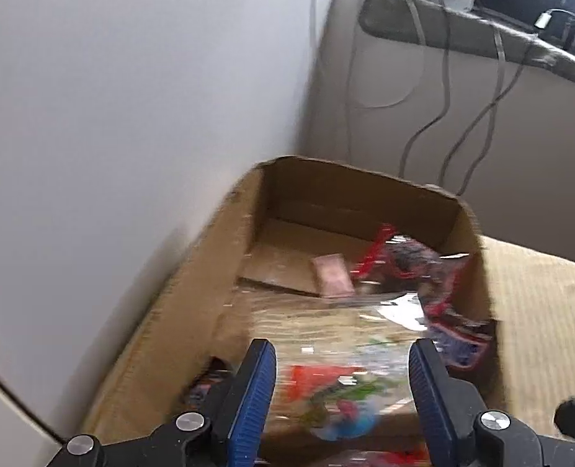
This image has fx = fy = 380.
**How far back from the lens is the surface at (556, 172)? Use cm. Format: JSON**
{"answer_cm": 54.9}

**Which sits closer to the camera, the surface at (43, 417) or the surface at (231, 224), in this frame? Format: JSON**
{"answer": "surface at (43, 417)"}

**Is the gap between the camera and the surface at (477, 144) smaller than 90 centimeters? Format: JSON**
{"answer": true}

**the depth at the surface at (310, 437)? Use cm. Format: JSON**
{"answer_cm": 14.7}

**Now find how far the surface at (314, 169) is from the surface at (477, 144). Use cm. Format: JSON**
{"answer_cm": 42.3}

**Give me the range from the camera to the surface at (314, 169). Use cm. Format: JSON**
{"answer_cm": 29.8}

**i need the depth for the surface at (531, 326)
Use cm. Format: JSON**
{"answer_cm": 25.7}

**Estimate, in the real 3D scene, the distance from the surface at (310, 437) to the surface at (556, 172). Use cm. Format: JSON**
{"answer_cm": 64.7}

